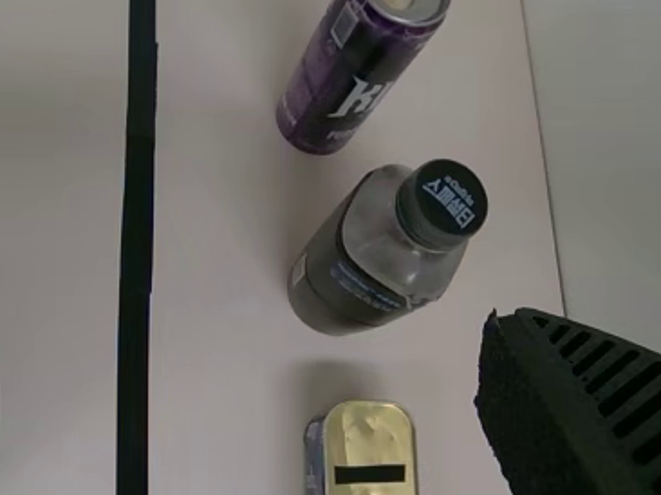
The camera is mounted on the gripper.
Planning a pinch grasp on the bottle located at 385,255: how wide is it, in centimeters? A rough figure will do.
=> 7
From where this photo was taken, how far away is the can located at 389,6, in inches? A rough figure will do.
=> 14
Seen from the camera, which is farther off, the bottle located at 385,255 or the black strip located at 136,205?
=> black strip
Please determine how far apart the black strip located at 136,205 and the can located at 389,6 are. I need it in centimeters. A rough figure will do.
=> 20
